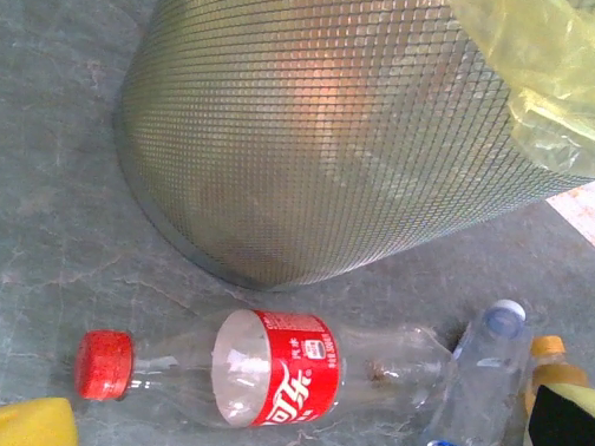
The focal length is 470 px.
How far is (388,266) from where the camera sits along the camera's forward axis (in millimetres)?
412

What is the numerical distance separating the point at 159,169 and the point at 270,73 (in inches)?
4.21

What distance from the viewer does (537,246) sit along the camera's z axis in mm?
622

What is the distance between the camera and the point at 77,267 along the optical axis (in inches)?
9.83

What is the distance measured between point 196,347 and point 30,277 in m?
0.093

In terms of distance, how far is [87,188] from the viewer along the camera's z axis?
272mm

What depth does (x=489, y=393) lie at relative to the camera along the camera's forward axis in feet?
1.138

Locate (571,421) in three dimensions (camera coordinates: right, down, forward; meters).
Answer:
(0.048, 0.035, 0.079)

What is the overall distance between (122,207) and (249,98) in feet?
0.425

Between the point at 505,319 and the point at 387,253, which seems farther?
the point at 505,319

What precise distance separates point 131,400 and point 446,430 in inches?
8.70

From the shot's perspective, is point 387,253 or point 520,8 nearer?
point 520,8

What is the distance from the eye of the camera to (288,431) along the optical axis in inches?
11.28

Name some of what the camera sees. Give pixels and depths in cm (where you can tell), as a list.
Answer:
- clear blue-cap bottle (472, 397)
- orange-cap bottle (549, 361): 44.5 cm
- yellow bag (561, 48): 11.6 cm

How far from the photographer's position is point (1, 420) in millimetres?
79

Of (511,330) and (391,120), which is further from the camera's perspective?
(511,330)

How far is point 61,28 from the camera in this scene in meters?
0.305

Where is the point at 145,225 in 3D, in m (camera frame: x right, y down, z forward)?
(-0.093, 0.002, 0.285)
